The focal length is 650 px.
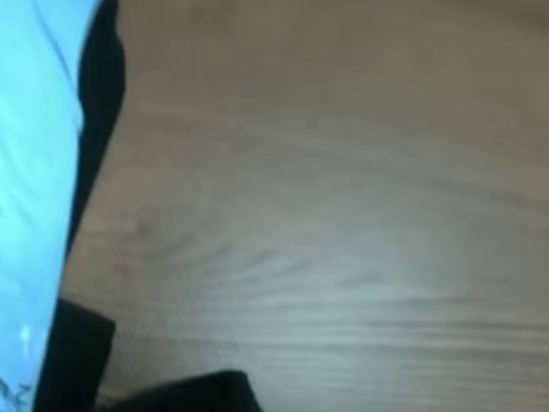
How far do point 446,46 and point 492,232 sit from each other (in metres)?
0.163

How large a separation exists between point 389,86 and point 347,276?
0.538 feet

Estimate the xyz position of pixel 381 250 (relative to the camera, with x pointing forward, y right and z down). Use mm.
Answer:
(508, 83, 35)

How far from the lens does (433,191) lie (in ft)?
1.726

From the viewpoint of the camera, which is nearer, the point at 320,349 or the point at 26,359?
the point at 26,359

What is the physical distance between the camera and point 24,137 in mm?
470

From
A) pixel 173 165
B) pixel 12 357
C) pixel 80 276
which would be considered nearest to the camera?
pixel 12 357

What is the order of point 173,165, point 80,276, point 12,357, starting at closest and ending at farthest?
point 12,357 < point 80,276 < point 173,165

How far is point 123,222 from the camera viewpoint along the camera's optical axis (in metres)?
0.481

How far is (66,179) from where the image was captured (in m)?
0.472

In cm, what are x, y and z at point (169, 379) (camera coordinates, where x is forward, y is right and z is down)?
(46.0, -7.6, 12.6)

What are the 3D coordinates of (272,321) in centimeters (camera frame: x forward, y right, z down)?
(48.2, -0.2, 8.7)

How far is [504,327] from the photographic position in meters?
0.509

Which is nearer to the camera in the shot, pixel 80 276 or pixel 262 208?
pixel 80 276

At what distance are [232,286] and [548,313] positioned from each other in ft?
0.827

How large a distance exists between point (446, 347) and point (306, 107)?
8.59 inches

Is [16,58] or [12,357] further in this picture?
[16,58]

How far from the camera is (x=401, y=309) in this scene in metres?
0.499

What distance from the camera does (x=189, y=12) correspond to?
0.528 metres

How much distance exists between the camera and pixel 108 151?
491 millimetres

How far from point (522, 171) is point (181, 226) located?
284 millimetres

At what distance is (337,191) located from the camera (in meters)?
0.513

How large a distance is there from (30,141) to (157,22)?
0.465 ft
